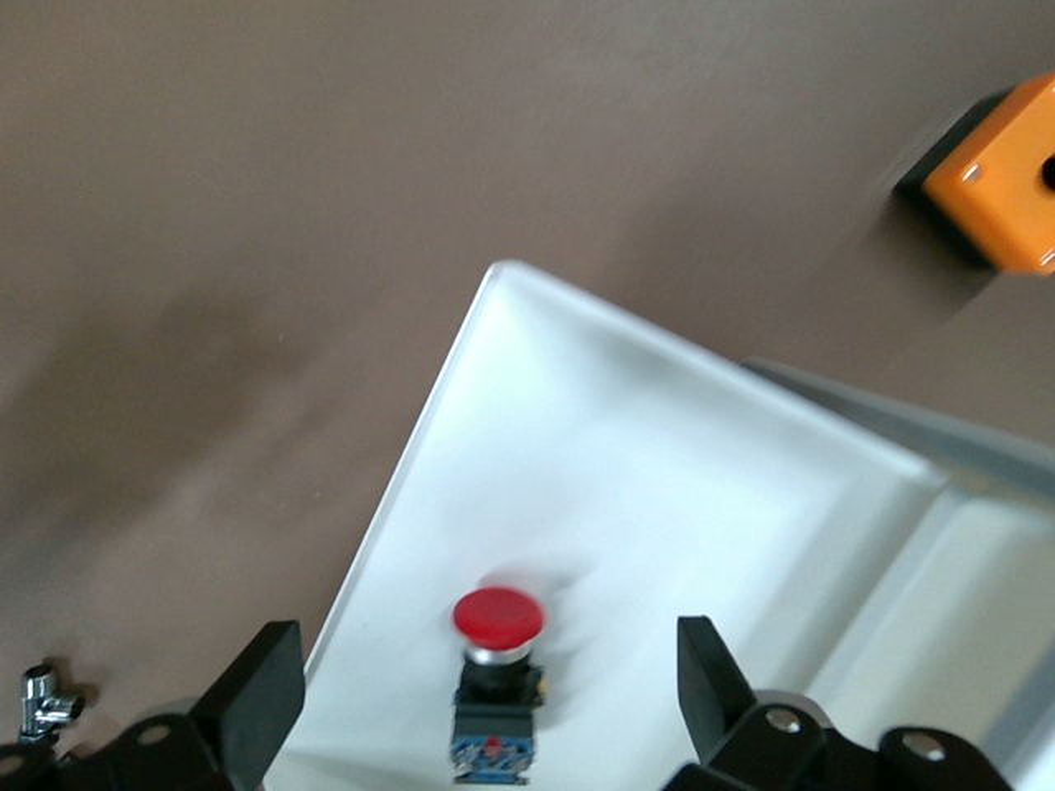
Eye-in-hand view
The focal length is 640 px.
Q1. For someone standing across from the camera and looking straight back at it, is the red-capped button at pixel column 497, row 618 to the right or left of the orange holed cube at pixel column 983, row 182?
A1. right

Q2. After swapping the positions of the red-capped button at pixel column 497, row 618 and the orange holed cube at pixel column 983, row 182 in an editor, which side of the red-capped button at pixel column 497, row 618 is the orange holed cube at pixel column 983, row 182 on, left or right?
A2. left

